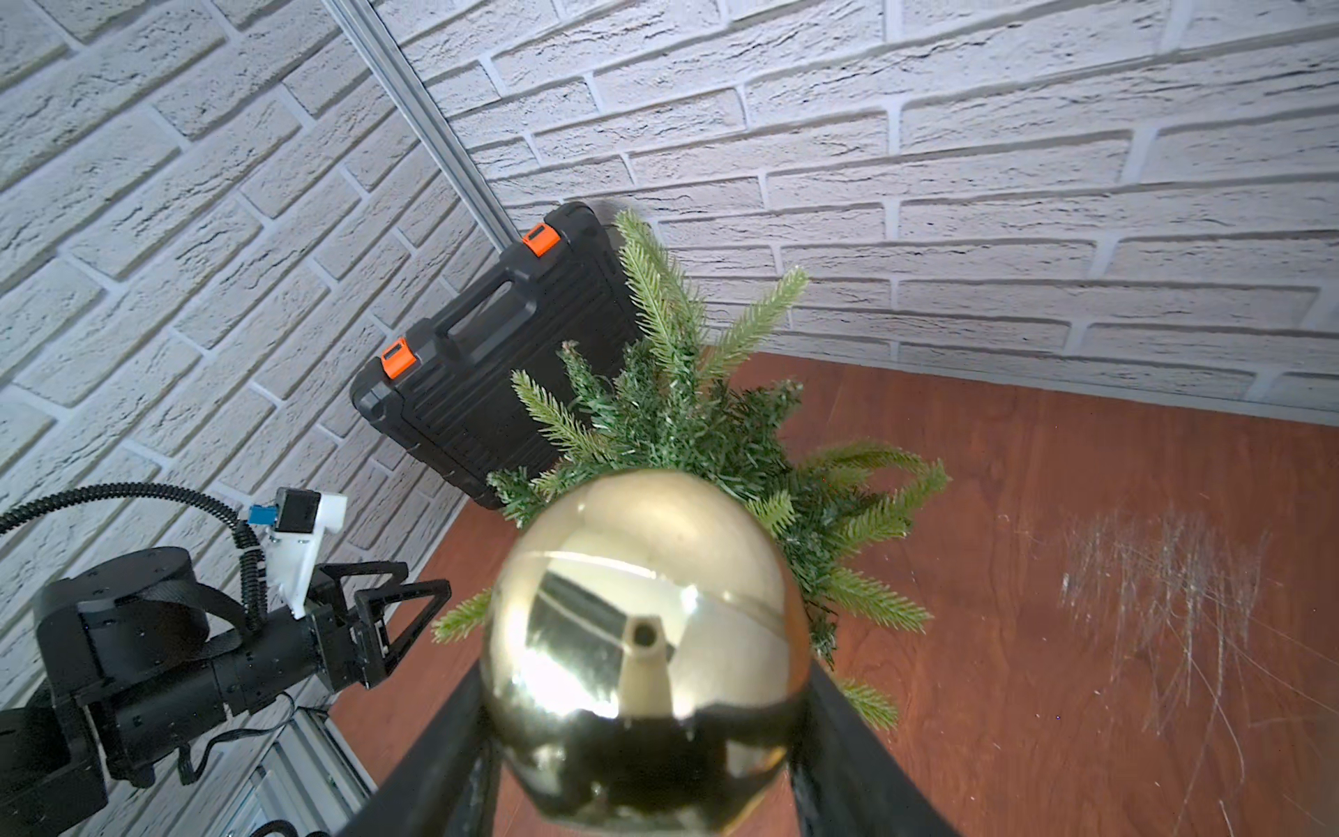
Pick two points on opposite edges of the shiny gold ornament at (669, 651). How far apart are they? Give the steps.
True span ≈ 5.3 cm
Edge pixels: (483, 651), (808, 651)
Span in pixels = 808 - 483 = 325 px
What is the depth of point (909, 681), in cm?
42.1
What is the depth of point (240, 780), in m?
0.66
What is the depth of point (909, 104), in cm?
40.3
